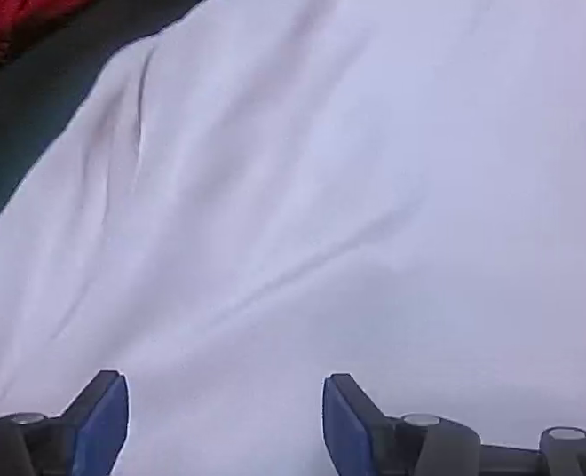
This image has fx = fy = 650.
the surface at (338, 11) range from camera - 376 millimeters
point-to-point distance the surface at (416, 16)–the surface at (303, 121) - 96 millimeters
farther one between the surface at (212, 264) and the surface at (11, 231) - The surface at (11, 231)
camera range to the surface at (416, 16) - 347 millimeters
